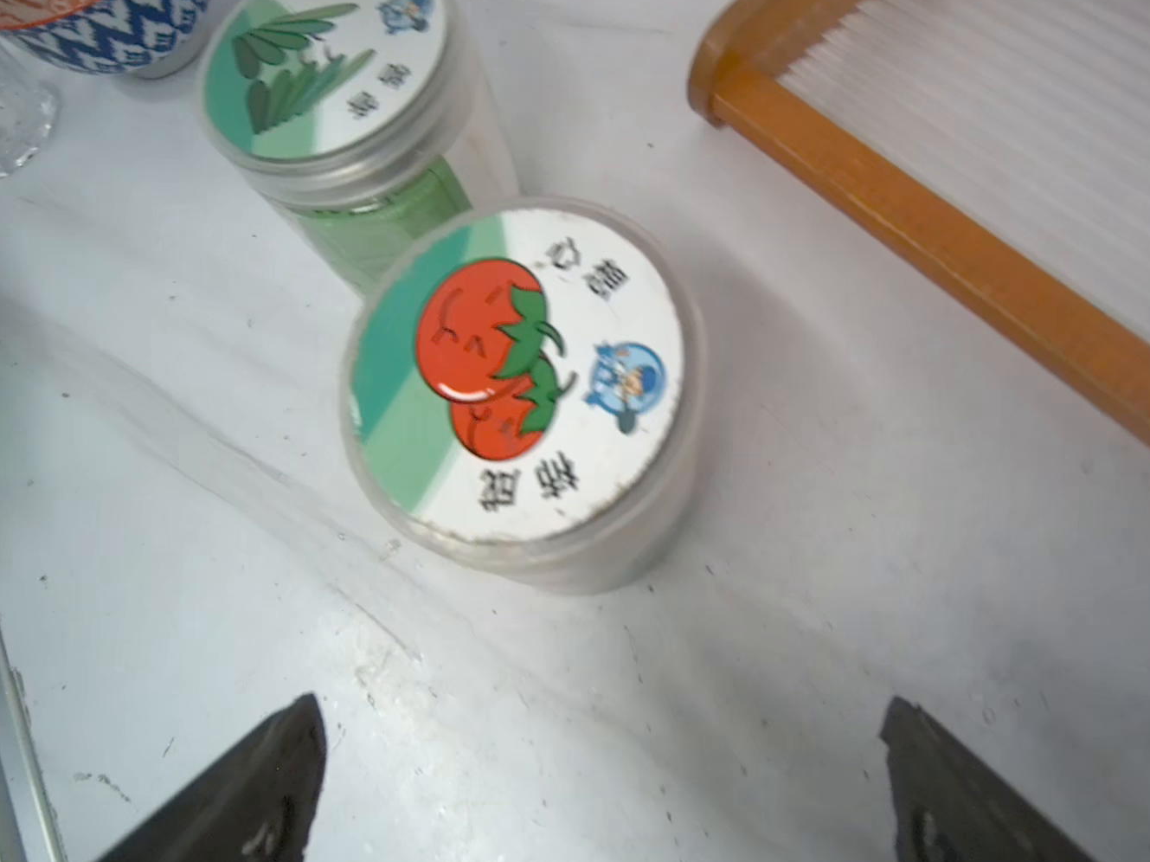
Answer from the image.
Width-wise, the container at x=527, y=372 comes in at 8.1 cm.
